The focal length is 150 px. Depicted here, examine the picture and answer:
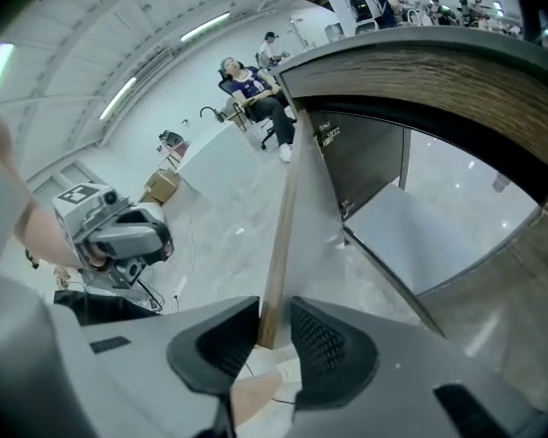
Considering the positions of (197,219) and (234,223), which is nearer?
(234,223)

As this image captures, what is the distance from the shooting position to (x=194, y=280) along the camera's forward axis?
3.783 feet

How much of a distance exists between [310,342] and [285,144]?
1.848m

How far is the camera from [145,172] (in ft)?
11.743

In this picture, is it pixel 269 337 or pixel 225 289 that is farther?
pixel 225 289

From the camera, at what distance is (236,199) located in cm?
155.9

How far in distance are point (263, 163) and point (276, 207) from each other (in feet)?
2.703

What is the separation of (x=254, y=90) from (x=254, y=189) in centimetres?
119.6

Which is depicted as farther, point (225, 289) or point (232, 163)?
point (232, 163)

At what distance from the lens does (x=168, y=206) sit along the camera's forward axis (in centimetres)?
290.0

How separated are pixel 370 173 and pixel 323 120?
0.991ft

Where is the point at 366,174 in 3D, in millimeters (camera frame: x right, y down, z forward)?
(321, -158, 461)

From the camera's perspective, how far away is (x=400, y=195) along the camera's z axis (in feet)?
1.639

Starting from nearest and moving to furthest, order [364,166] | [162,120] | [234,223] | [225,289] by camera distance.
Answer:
[364,166]
[225,289]
[234,223]
[162,120]

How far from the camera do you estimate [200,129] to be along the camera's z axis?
3.596 meters

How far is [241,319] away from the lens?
7.8 cm

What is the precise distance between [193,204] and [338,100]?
2.357 metres

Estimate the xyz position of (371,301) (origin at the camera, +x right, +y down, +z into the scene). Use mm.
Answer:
(426, 361, 532)

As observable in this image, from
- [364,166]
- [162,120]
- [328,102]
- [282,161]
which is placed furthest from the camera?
[162,120]

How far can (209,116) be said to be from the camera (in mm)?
3476

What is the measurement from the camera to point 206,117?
347.3 cm

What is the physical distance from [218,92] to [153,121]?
191.0cm

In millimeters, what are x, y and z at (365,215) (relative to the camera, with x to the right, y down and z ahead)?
(364, -18, 539)
